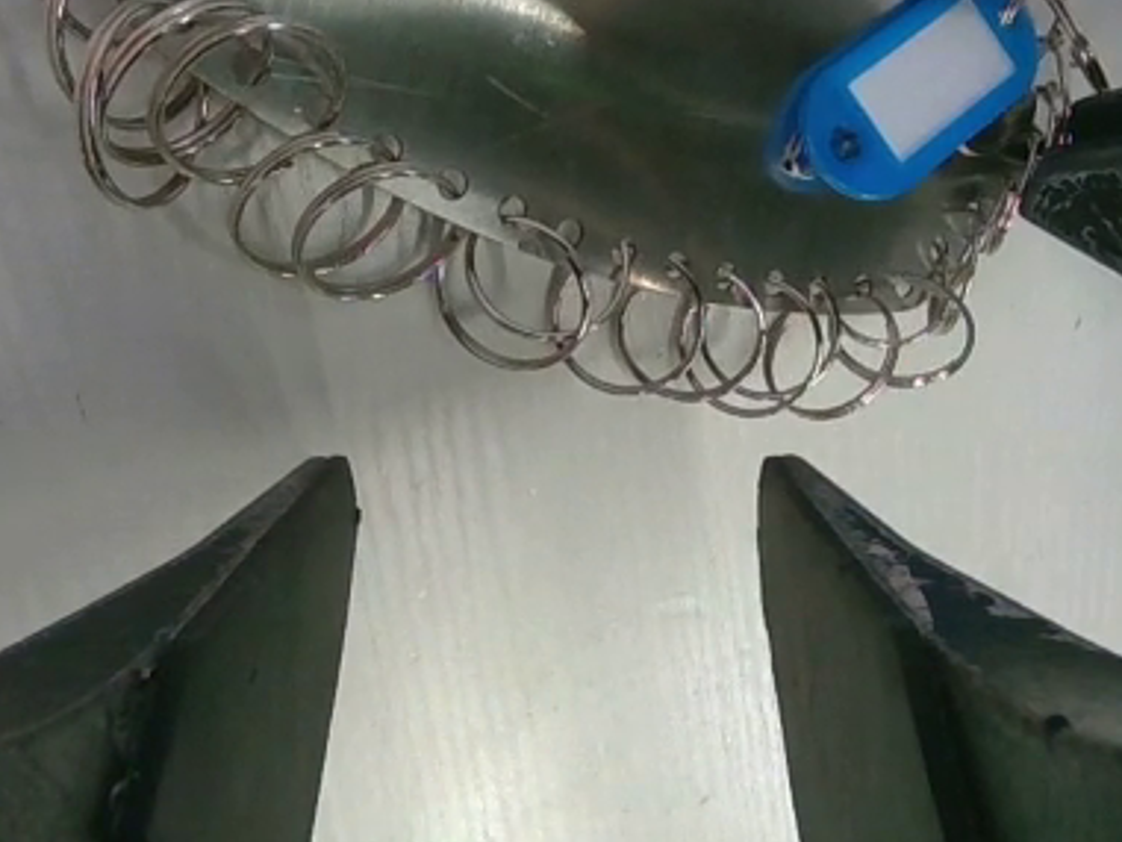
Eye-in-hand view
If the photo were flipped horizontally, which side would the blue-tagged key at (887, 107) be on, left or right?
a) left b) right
a
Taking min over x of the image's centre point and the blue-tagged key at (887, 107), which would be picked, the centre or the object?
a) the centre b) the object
a
